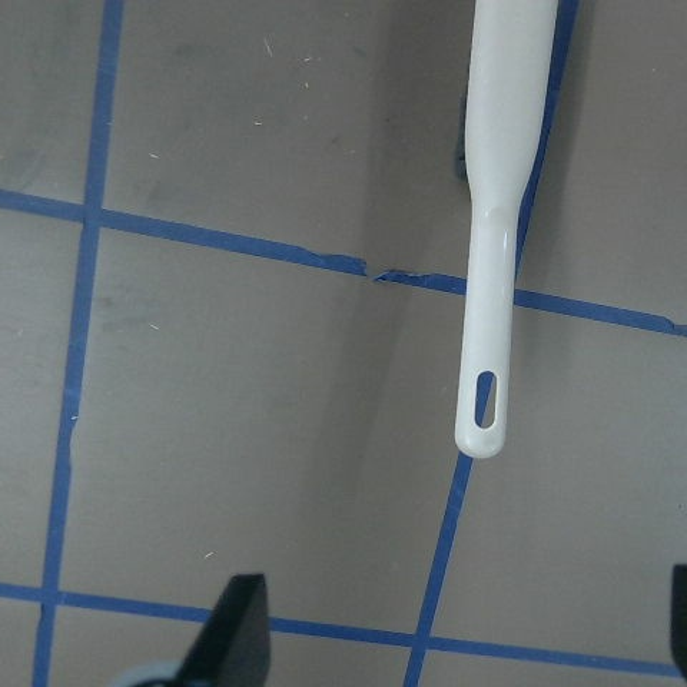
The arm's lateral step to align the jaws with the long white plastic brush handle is 1.3 inches right.
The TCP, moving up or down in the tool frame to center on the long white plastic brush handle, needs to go 7.4 inches up.
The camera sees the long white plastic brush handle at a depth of 12.2 inches.
